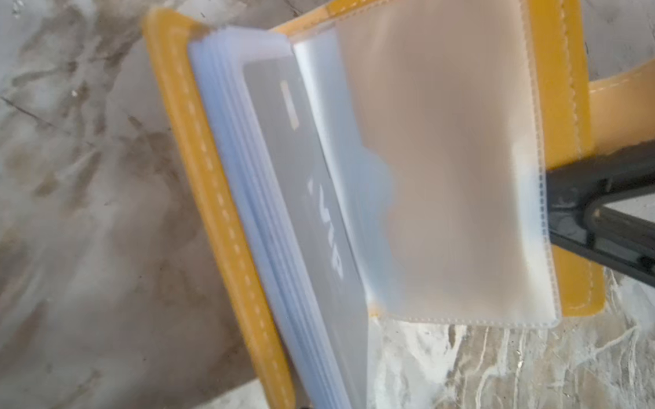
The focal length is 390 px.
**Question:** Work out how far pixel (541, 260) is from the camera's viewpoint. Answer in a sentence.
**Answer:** Looking through the camera, pixel (541, 260) is about 117 millimetres away.

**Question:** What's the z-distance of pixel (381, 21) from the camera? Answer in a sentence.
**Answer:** From the viewpoint of this photo, pixel (381, 21) is 116 millimetres away.

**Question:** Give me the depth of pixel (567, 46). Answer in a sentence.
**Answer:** The depth of pixel (567, 46) is 105 millimetres.

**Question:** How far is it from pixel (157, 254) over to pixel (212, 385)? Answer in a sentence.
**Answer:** The straight-line distance between pixel (157, 254) and pixel (212, 385) is 42 millimetres.

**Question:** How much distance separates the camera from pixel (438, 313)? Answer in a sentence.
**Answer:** In this image, the depth of pixel (438, 313) is roughly 134 millimetres.

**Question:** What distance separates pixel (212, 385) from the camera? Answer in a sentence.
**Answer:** From where the picture was taken, pixel (212, 385) is about 120 millimetres away.

